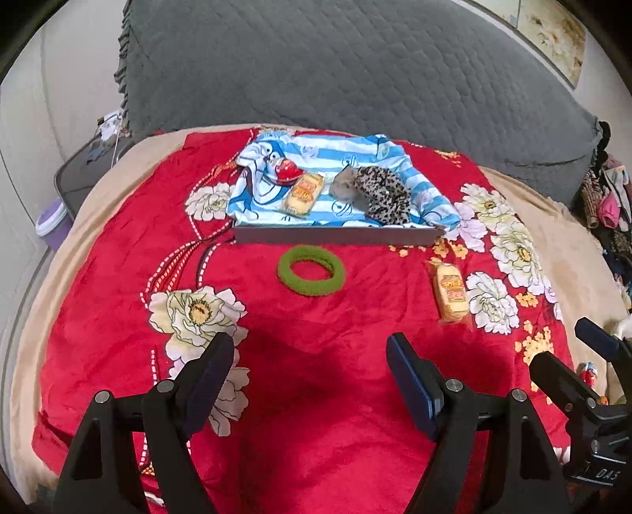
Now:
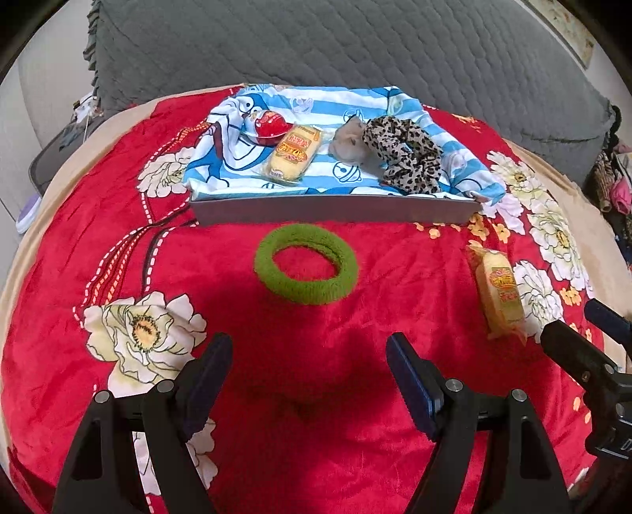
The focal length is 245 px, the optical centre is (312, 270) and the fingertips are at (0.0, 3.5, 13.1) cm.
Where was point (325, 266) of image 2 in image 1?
[323, 272]
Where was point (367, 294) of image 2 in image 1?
[351, 292]
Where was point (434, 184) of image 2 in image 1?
[404, 217]
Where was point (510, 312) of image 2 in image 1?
[457, 306]
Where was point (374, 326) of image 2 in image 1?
[354, 311]
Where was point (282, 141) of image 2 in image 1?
[295, 185]
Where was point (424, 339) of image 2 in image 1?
[388, 322]
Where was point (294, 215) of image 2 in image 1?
[304, 239]
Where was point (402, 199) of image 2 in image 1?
[379, 229]
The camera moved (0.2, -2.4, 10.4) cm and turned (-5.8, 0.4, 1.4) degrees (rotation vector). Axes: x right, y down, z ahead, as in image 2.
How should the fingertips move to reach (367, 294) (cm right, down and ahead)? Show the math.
Same point in image 1: (351, 292)
Lens distortion: small
Corrected for the turn = (351, 292) rotated by (5.8, -0.4, -1.4) degrees = (349, 266)
Parallax in y = 266 - 294 = -28 px
Pixels from centre = 266 - 270 = -4 px
Depth = (focal length × move down - pixels from centre × move ahead) / parallax = (245 × (-2.4) - (-4) × 10.4) / (-28) = (-588 - (-41.6)) / (-28) = -546.4 / (-28) = 19.5 cm
Right of the camera = (x - centre x) × depth / focal length = (367 - 312) × 19.5 / 245 = 4.4 cm
Down from the camera = (y - centre y) × depth / focal length = (294 - 270) × 19.5 / 245 = 1.9 cm
Offset = (right, down, depth) - fingertips = (4.4, 1.9, 19.5) - (0.0, 3.5, 13.1) = (4.4, -1.6, 6.4) cm
If I closed now, would that point be between the fingertips? no
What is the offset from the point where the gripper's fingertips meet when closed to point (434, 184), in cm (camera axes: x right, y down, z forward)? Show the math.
Same point in image 1: (404, 217)
Lens distortion: too large to triangulate
Depth by eye ≈ 22.8 cm
Right of the camera ≈ 13.1 cm
Down from the camera ≈ -9.3 cm
Offset = (right, down, depth) - fingertips = (13.1, -9.3, 22.8) - (0.0, 3.5, 13.1) = (13.1, -12.8, 9.7) cm
If I closed now, would that point be between the fingertips? no
